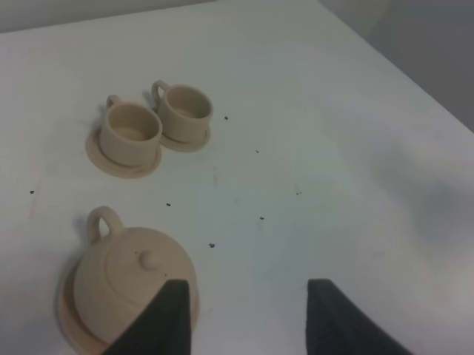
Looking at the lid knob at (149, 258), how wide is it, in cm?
That'd be about 1.4 centimeters.
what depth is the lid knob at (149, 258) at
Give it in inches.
Maybe 12.3 inches.
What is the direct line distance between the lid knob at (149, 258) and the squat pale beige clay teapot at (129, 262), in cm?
roughly 1.4 centimeters
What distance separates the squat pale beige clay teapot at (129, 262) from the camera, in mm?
That's 310 millimeters.
